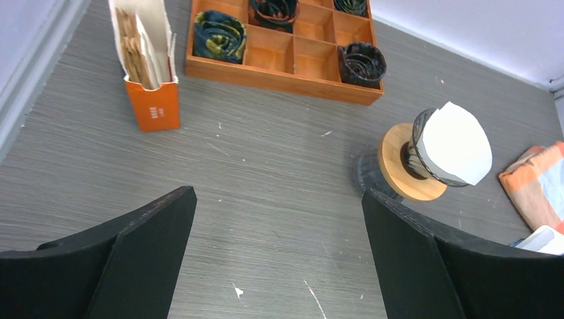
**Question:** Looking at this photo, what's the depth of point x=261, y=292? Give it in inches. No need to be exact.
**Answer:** 16 inches

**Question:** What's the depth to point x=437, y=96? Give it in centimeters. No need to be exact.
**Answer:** 64 centimeters

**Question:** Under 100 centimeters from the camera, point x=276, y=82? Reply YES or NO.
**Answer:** YES

